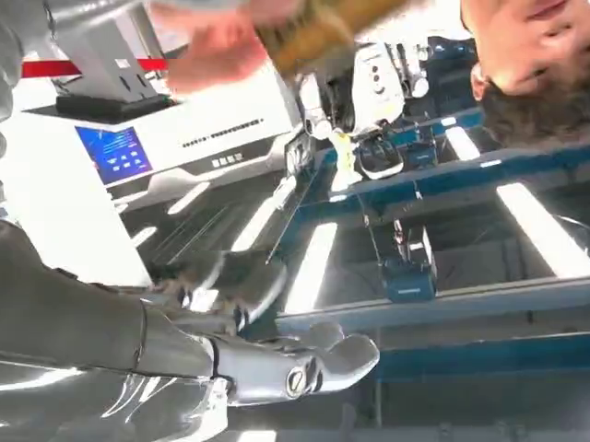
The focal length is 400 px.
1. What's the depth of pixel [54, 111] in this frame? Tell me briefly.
3.6 ft or so.
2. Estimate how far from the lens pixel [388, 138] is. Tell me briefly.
Looks like 6.9 ft.
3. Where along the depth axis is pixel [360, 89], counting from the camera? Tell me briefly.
Looks like 5.9 ft.
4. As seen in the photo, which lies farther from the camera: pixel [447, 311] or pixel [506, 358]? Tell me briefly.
Pixel [447, 311] is deeper.
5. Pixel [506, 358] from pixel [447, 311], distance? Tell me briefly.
It's about 1.4 ft.
